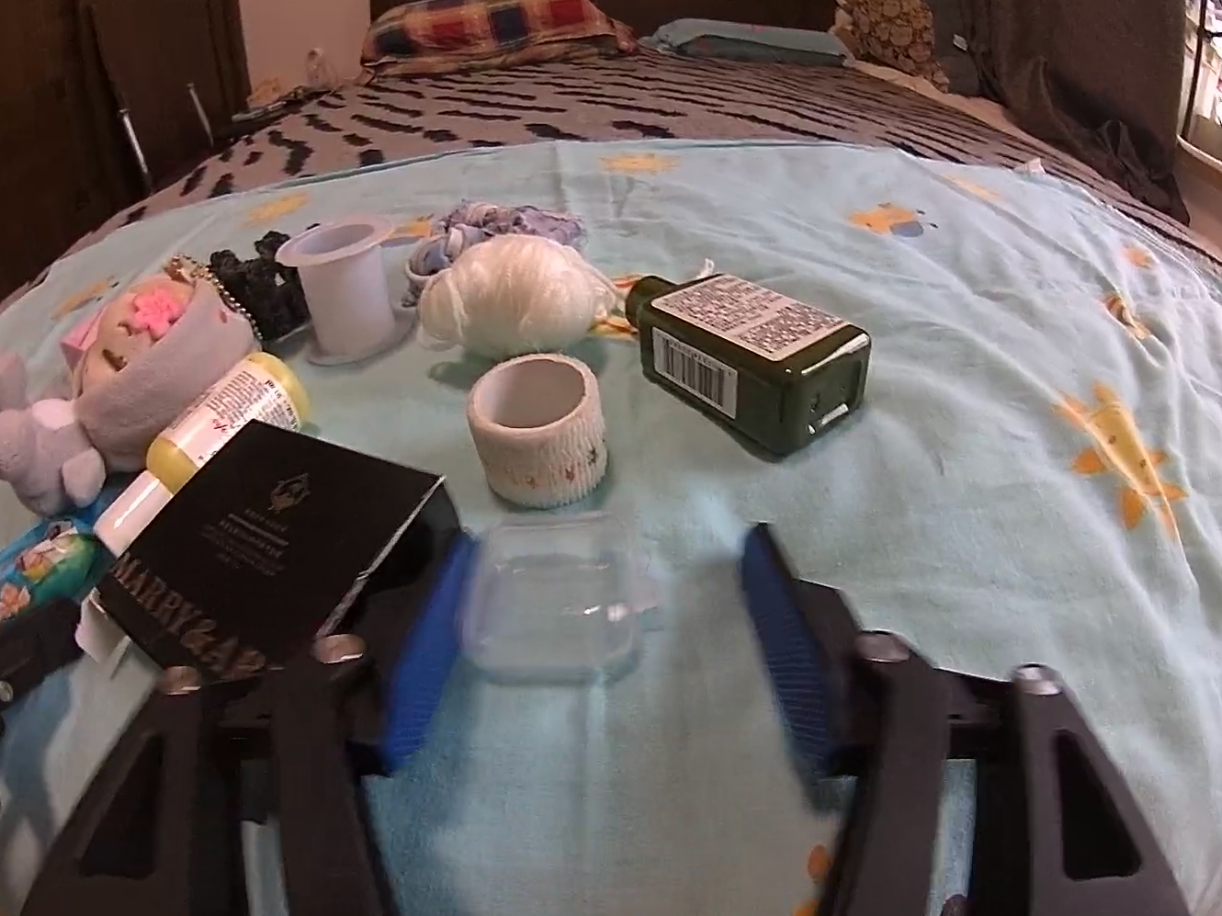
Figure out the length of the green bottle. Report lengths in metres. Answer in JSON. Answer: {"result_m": 0.072}
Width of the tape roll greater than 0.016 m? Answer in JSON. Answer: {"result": true}
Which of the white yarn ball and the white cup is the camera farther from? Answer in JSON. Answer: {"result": "white cup"}
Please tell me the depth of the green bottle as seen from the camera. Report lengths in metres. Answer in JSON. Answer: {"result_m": 0.138}
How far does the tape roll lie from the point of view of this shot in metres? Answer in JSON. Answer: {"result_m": 0.125}
